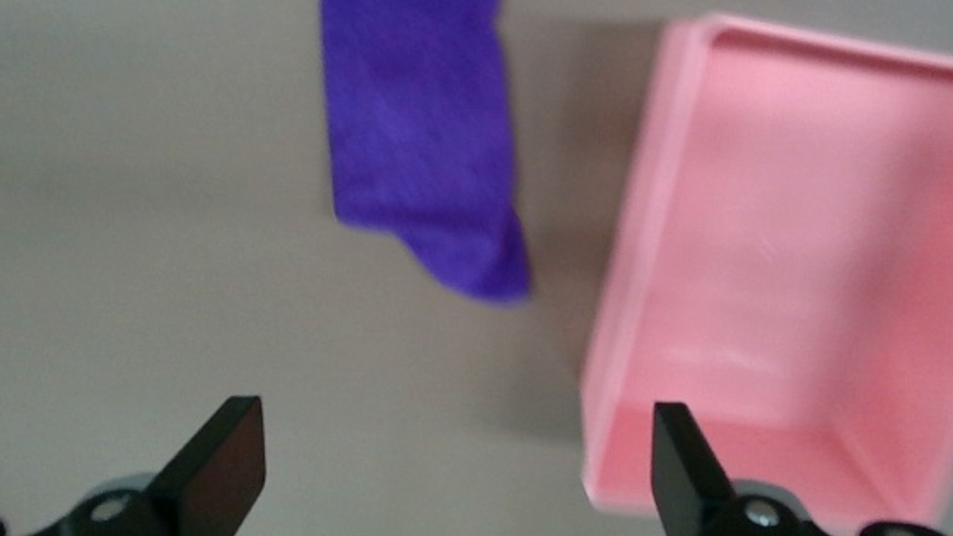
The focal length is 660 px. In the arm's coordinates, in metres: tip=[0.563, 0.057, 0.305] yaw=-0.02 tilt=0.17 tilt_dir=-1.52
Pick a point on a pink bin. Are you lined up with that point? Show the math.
Pink bin: pixel (829, 265)
Going straight down, the gripper lands at: (482, 137)
Gap right in the image ≈ 0.258 m
Gap up in the image ≈ -0.106 m
Image right, in the arm's axes = (cos(yaw), sin(yaw)) = (cos(-0.02), sin(-0.02)) = (1.000, -0.020)
Image up, in the arm's axes = (-sin(yaw), cos(yaw)) = (0.020, 1.000)
Move = gap right × image right + gap up × image up = 0.258 × (1.000, -0.020) + (-0.106) × (0.020, 1.000) = (0.256, -0.111) m
New position = tip + move = (0.563, 0.057) + (0.256, -0.111) = (0.819, -0.054) m
Distance to move = √(0.256² + (-0.111)²) = 0.279 m
Lined up (within 0.02 m)? 0.279 ≥ 0.02, so no
